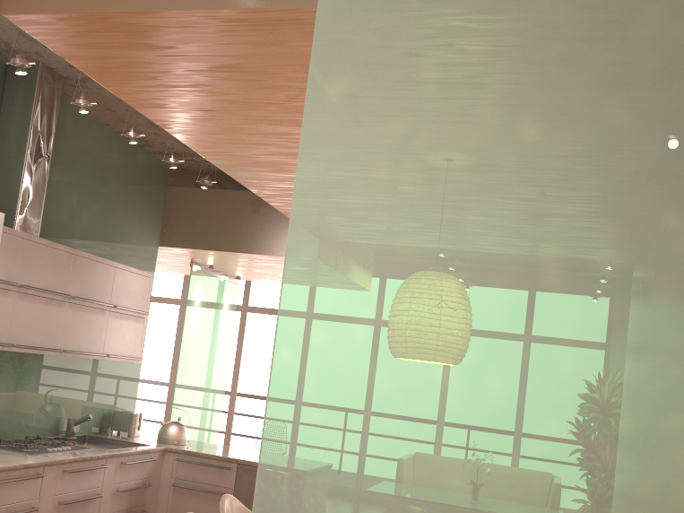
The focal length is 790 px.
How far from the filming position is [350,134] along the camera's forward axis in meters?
1.33

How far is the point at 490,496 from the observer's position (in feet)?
3.86

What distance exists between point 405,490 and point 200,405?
7.64 metres

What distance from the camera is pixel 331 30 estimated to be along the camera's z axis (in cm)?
137

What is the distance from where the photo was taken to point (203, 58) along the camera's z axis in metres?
3.10

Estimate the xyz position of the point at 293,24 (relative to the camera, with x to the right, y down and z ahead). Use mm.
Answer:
(-165, -782, 2715)

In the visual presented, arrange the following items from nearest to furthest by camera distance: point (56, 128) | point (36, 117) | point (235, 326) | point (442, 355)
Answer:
1. point (442, 355)
2. point (36, 117)
3. point (56, 128)
4. point (235, 326)

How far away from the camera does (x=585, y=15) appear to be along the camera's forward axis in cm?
127

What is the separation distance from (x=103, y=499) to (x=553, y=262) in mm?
4902

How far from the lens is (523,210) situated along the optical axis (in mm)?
1239

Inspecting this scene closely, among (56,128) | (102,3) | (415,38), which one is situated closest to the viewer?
(415,38)

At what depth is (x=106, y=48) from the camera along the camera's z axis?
10.2 feet

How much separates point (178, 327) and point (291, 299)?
11.0 meters

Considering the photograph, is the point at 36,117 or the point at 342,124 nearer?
the point at 342,124

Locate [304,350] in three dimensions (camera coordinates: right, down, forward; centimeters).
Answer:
(-6, 15, 129)

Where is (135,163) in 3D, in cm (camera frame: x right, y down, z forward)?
(-179, -81, 684)

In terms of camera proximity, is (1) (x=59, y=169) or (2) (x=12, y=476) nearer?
(2) (x=12, y=476)

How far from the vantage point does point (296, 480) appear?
4.11 ft

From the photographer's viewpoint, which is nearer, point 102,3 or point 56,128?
point 102,3

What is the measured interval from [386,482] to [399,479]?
0.07 feet

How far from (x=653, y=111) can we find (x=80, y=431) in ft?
19.4

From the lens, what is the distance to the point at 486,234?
1248mm

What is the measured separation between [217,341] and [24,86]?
4.37 m
